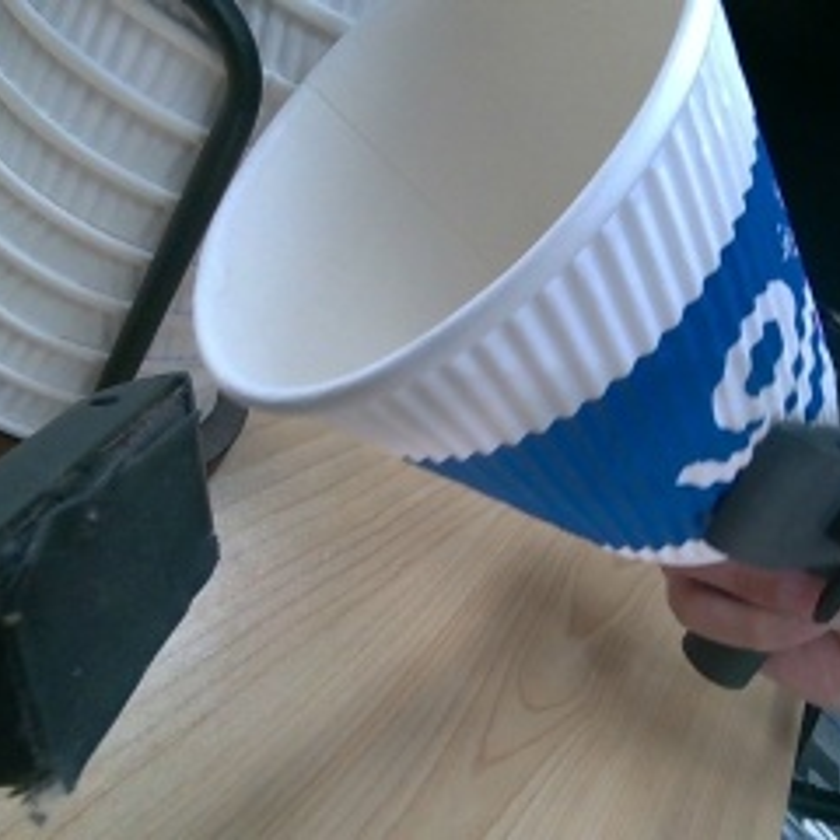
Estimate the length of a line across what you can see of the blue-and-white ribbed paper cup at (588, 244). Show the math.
True size ≈ 9.7 cm
Edges: (274, 119), (820, 338)
Size in the image = sqrt((820 - 274)^2 + (338 - 119)^2) = 588 px
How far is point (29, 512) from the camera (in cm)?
6.6
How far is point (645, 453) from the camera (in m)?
0.098
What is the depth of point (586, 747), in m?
0.237
